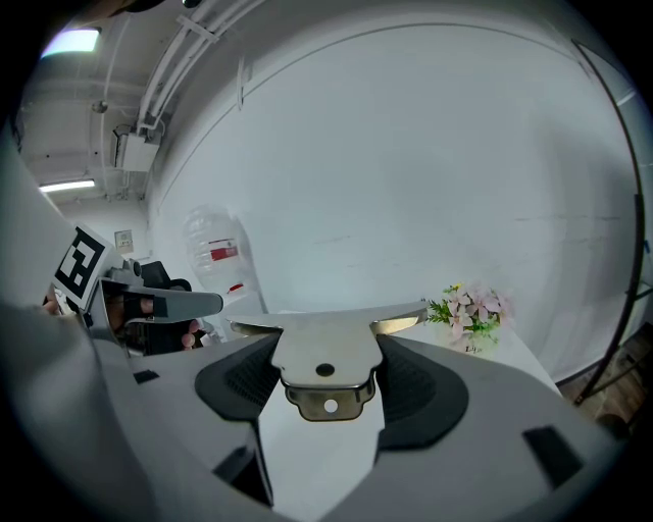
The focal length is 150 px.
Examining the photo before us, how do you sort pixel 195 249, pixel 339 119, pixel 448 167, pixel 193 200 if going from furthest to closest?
pixel 193 200 > pixel 195 249 > pixel 339 119 > pixel 448 167

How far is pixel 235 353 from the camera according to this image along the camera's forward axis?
62mm

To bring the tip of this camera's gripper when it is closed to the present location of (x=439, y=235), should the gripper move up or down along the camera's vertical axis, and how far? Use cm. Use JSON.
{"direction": "up", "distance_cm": 13.8}

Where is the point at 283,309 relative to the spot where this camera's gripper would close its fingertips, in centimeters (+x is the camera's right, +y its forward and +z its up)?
(-24.4, 71.1, -22.4)

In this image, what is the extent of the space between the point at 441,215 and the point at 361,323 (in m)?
0.537

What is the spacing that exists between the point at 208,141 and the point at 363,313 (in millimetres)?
1673

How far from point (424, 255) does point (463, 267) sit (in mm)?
150

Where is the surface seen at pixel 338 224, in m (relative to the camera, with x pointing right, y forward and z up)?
(0.040, 0.605, 0.140)

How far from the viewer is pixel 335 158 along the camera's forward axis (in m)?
0.558

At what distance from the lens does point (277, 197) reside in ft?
2.313

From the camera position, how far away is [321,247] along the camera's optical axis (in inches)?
25.66

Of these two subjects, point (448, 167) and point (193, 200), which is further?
point (193, 200)

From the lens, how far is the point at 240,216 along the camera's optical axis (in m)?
0.843

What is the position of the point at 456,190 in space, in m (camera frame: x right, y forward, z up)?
(0.433, 0.405, 0.235)

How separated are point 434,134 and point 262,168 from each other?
2.602ft

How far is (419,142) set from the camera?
1.377 feet

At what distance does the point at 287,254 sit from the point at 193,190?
128.7 centimetres

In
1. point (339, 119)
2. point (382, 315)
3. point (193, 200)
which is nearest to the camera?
point (382, 315)

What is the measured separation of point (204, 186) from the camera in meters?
0.992

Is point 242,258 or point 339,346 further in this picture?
point 242,258

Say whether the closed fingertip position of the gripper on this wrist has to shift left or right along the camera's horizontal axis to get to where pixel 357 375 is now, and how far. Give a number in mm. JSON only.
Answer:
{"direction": "right", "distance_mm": 21}

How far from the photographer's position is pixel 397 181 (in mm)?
484

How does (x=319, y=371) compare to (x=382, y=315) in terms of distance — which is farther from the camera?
(x=382, y=315)

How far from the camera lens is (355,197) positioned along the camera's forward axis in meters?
0.557

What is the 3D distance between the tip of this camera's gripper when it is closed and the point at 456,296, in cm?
32.2

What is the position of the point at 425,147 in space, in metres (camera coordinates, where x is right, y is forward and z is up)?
(0.342, 0.416, 0.395)

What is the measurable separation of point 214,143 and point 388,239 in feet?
4.699
